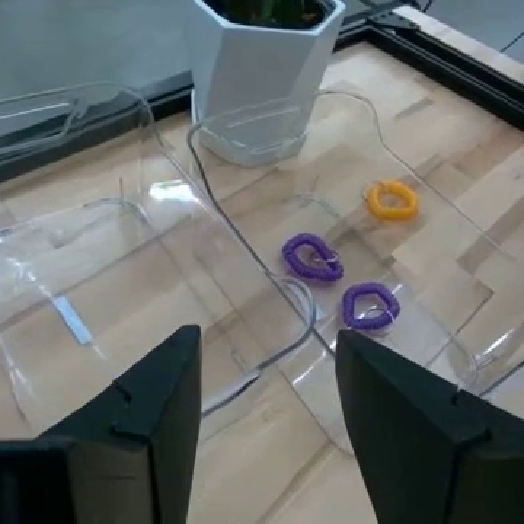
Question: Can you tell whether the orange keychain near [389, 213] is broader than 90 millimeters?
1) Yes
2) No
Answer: 2

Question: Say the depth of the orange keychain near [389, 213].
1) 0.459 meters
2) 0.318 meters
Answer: 1

